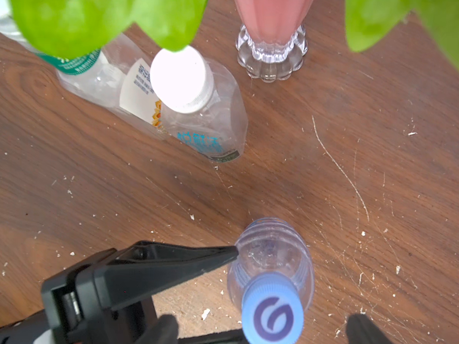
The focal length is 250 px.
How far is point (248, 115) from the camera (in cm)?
34.4
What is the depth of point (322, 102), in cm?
34.4
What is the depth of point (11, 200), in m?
0.334
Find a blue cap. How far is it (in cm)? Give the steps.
Pixel: (273, 316)
Edge pixels: (242, 313), (303, 313)
Span in the image = 303 - 242 = 61 px
Physical span ≈ 3.1 cm
Depth = focal length × physical span / span in the image = 250 × 3.1 / 61 = 12.7 cm
